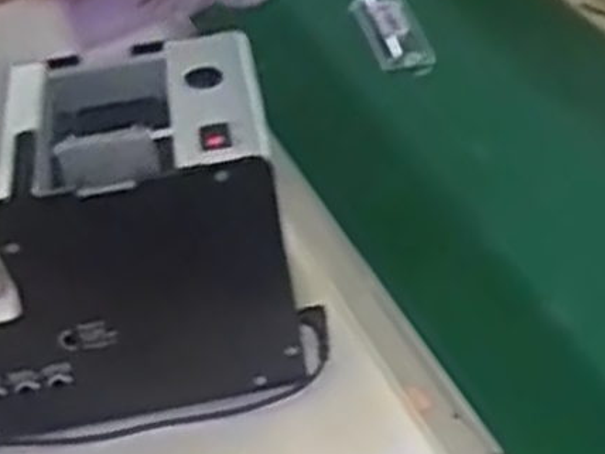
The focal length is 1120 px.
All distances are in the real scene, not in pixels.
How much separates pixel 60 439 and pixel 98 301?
91 mm

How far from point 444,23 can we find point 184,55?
40.1 cm

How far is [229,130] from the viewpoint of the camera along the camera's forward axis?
512mm

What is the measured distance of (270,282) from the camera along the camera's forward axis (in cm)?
53.6

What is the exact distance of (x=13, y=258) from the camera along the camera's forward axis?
0.519 m

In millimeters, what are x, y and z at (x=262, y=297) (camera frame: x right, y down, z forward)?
(-19, 34, 541)

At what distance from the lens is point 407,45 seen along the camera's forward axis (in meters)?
0.893

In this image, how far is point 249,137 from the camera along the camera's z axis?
19.78 inches

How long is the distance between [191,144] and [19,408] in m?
0.166

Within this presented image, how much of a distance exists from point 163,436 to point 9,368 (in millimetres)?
86

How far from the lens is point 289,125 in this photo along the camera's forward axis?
811 mm

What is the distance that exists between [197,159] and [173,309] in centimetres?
8.1

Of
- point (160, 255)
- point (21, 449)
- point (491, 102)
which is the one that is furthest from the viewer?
point (491, 102)

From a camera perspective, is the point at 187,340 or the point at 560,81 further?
the point at 560,81

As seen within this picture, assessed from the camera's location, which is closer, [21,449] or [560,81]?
[21,449]

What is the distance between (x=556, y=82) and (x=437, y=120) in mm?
105

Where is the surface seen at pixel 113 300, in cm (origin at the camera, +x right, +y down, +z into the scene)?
(-8.8, 3.5, 52.7)

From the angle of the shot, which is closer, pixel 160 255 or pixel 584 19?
pixel 160 255

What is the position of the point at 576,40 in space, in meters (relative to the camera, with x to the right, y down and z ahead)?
(0.221, -0.150, 0.907)

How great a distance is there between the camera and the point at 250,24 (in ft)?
2.484

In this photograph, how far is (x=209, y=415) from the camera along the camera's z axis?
0.571 meters

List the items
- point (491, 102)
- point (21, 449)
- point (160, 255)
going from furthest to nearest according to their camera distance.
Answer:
point (491, 102) → point (21, 449) → point (160, 255)

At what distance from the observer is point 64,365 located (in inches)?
21.53
